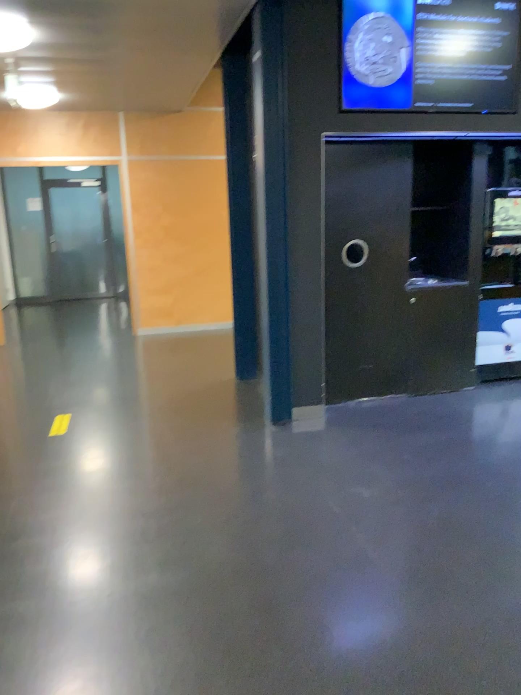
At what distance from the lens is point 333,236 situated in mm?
4012

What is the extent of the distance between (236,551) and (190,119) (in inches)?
150

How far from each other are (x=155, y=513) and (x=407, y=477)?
1.33m

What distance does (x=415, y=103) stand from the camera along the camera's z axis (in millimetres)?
3770

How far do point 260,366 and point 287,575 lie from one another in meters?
1.72

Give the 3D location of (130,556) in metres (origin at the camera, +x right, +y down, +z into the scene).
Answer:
(-0.54, 0.91, 2.43)

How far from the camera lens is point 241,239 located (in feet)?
12.4

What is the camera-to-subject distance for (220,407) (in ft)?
14.5

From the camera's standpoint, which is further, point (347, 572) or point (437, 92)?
point (437, 92)

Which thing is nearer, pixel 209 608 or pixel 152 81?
pixel 209 608

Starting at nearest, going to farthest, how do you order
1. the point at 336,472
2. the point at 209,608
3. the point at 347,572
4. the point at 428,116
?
the point at 209,608, the point at 347,572, the point at 336,472, the point at 428,116

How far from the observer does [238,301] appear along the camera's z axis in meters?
3.85

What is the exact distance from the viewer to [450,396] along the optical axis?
14.5ft

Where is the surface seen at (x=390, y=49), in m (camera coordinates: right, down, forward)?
(0.83, -1.83, 3.62)

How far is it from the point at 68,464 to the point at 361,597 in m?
1.97

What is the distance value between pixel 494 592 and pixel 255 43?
3.09 metres

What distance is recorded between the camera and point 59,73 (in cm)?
444

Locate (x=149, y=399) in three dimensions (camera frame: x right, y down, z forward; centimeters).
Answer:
(-88, 47, 458)

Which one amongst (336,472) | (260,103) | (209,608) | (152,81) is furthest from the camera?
(152,81)

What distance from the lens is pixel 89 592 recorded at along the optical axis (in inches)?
87.1

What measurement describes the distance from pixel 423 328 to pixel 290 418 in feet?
4.13

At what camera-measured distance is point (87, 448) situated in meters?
3.63

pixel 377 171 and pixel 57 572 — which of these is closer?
pixel 57 572
